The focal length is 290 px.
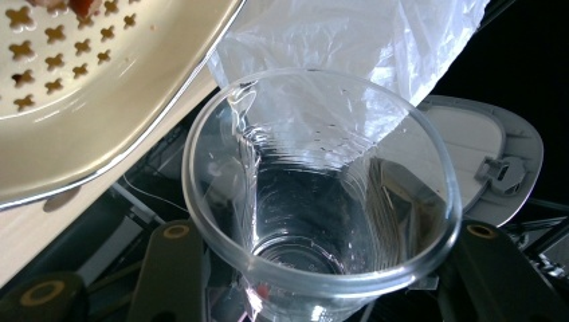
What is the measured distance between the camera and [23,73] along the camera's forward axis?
18.2 centimetres

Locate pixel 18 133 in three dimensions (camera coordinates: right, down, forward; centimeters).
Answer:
(-18.5, -1.9, 20.1)

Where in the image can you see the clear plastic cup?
(322, 201)

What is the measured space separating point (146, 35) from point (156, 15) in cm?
1.9

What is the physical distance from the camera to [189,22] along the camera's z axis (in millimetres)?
263

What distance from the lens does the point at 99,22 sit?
20.7 cm

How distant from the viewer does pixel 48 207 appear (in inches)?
10.73

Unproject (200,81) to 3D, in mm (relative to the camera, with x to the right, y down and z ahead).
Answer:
(-108, -103, 378)

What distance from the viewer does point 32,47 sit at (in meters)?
0.178

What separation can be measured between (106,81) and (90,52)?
1.28 inches

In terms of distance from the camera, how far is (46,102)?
20.9 cm

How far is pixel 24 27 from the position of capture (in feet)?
0.549

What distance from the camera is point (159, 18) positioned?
0.825 ft
